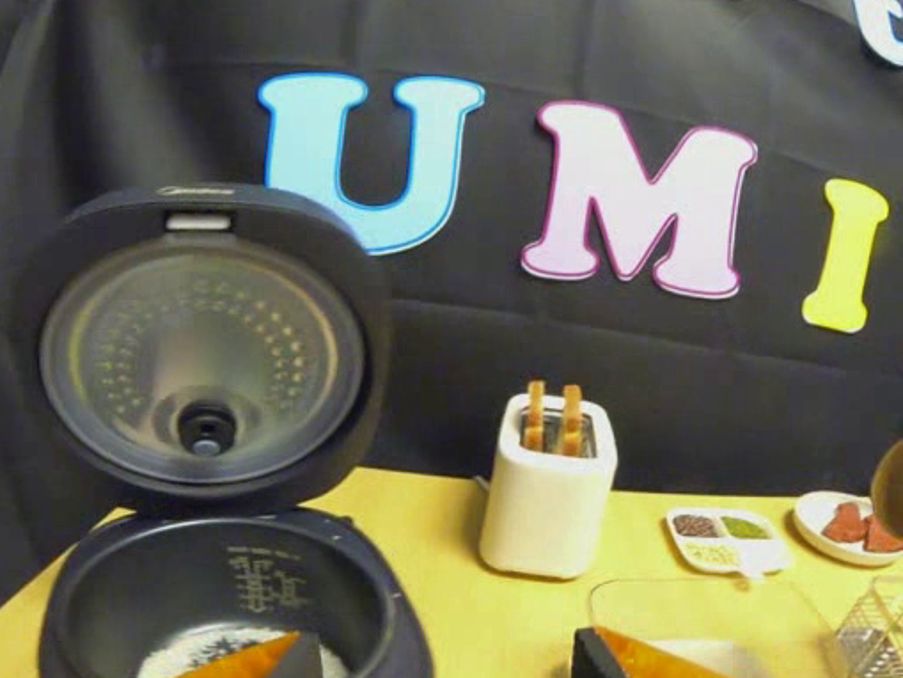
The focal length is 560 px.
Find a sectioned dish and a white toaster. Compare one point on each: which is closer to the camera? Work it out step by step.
Sectioned dish: at (724, 540), depth ~ 64.7 cm
White toaster: at (547, 504), depth ~ 53.1 cm
Comparison: 53.1 < 64.7
Closer: white toaster
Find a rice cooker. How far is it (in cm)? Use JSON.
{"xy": [236, 620], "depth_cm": 40.0}
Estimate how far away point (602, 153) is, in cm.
75.9
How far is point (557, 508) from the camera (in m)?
0.531
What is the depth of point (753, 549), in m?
0.624
